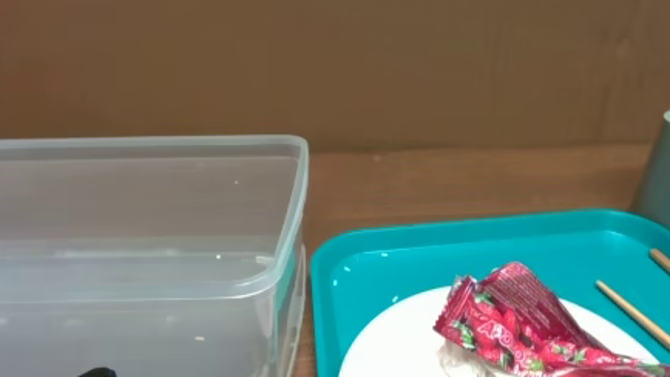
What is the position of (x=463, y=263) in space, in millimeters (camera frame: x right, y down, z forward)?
(105, 61, 398)

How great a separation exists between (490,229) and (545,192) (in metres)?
0.124

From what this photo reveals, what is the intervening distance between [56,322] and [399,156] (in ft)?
1.420

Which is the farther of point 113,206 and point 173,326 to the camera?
point 113,206

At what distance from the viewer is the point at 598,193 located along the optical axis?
499mm

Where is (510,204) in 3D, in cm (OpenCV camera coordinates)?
(17.4, 1.6, 48.8)

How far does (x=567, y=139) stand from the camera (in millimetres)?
607

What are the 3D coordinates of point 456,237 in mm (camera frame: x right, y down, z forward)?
(104, 42, 422)

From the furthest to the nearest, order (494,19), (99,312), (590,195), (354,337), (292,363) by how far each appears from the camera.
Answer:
1. (494,19)
2. (590,195)
3. (354,337)
4. (292,363)
5. (99,312)

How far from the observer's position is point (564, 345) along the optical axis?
25.1 cm

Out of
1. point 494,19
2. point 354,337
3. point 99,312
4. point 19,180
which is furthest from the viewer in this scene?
point 494,19

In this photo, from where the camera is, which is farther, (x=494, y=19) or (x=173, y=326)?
(x=494, y=19)

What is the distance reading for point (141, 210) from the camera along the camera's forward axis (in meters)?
0.411

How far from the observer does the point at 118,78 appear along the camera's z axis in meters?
0.597

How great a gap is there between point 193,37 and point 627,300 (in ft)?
1.626

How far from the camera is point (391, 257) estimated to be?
1.353 ft

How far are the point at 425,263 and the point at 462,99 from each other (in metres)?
0.261

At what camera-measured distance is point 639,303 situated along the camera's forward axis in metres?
0.345

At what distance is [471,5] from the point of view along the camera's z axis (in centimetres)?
54.2

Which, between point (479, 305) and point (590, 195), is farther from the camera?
point (590, 195)

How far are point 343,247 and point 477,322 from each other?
0.589ft

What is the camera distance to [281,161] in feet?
1.244

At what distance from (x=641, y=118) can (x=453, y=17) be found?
26.7 centimetres
